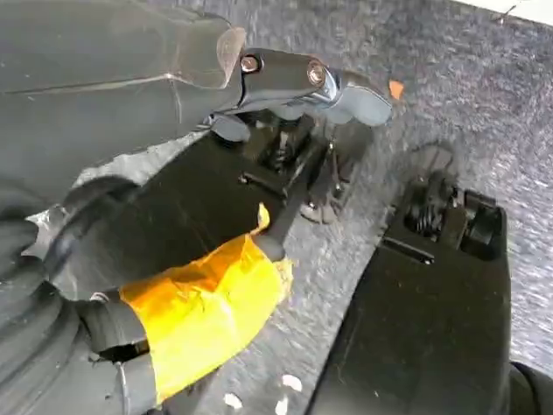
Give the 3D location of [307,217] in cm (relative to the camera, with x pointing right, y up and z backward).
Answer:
(7.1, -2.3, -84.3)

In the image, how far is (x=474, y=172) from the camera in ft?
2.179

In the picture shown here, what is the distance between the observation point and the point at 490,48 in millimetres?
599

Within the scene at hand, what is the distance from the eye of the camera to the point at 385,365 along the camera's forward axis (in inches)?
8.05

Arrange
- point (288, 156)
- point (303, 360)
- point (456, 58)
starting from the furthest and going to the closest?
point (303, 360)
point (456, 58)
point (288, 156)

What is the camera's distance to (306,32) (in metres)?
0.706

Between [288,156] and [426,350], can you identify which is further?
[288,156]

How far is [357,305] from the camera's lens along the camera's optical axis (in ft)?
0.746

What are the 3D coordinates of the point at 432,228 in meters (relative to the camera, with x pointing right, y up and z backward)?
(0.123, -0.016, -0.288)

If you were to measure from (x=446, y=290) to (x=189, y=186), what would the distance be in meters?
0.193

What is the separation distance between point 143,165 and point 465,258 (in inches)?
34.33

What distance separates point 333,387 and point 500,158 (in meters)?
0.604

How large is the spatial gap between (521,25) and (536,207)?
0.308 m

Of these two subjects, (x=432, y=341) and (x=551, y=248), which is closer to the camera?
(x=432, y=341)

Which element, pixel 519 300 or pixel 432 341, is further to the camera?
pixel 519 300

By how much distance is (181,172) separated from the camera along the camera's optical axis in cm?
28.7

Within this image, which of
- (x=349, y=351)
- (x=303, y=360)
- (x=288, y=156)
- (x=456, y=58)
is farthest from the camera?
(x=303, y=360)

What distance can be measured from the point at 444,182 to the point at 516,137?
1.408 feet

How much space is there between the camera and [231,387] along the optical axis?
1188 millimetres

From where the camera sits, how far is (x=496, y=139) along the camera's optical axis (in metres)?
0.634

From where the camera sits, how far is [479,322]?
22.2 cm

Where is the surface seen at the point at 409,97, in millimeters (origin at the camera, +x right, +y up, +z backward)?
(244, 201, -670)

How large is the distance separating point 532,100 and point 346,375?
61.8 cm
